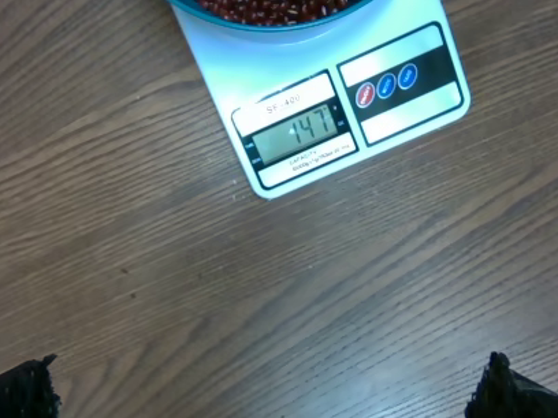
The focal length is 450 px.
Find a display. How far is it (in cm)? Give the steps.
Location: (308, 127)
Opposite edges: (258, 150), (331, 118)
Size in the image = √((331 − 258)² + (150 − 118)²) = 80 px
True size ≈ 5.1 cm
Distance from the camera = focal length × true size ÷ size in the image = 450 × 5.1 ÷ 80 = 28.7 cm
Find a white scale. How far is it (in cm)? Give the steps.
Location: (339, 88)
Opposite edges: (217, 107), (443, 10)
Size in the image = √((443 − 217)² + (107 − 10)²) = 246 px
True size ≈ 15.3 cm
Distance from the camera = focal length × true size ÷ size in the image = 450 × 15.3 ÷ 246 = 28.0 cm
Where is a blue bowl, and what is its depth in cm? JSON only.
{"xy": [196, 10], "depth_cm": 23.8}
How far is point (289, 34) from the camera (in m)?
0.28
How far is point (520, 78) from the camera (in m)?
0.29
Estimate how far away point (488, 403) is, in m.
0.10
